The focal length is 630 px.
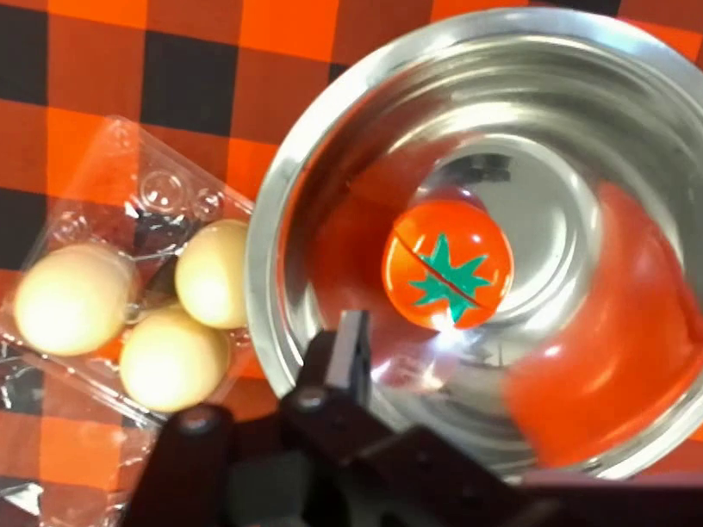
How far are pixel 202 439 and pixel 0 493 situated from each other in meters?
0.33

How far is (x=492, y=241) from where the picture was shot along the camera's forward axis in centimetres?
22.4

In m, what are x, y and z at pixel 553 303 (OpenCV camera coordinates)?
(0.097, 0.019, 0.295)

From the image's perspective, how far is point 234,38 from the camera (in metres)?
0.29

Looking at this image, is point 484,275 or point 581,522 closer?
point 581,522

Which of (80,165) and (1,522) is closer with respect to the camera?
(80,165)

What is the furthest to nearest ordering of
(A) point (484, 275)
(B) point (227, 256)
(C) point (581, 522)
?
(B) point (227, 256), (A) point (484, 275), (C) point (581, 522)

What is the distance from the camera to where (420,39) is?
0.714 ft

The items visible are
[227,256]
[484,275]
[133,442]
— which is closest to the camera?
[484,275]

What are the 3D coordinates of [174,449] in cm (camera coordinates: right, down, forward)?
(-2.8, 3.0, 10.4)

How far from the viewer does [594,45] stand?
218 mm

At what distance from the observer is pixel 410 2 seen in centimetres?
27.7

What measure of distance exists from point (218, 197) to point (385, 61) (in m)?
0.12

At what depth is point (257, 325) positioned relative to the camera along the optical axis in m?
0.25

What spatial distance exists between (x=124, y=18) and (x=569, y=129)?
0.20 metres

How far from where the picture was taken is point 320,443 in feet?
0.35

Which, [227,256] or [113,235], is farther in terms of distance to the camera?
[113,235]

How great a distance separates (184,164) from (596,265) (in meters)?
0.20

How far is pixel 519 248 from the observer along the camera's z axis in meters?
0.30

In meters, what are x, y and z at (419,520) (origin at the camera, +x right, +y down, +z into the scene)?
(0.009, 0.035, 0.084)

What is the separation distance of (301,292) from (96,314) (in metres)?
0.09

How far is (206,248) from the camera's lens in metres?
0.27

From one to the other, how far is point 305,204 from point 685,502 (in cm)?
18.0
